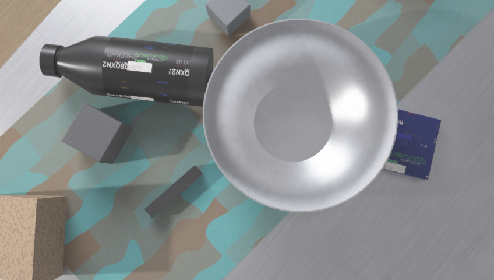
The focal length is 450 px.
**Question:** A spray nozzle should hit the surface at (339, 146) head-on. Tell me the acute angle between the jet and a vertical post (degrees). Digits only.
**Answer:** 31

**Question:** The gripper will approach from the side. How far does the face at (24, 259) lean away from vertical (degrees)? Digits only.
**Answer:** 49

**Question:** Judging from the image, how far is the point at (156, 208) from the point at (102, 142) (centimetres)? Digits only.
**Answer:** 7.9

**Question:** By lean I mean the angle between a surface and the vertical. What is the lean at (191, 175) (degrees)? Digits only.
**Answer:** 90

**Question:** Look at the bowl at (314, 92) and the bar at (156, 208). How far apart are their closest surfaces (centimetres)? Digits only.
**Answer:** 3.3

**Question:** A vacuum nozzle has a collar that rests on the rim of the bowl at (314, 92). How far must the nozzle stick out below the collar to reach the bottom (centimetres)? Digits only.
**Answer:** 6.1

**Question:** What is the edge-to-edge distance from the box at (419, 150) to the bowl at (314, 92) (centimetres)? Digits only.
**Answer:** 3.0

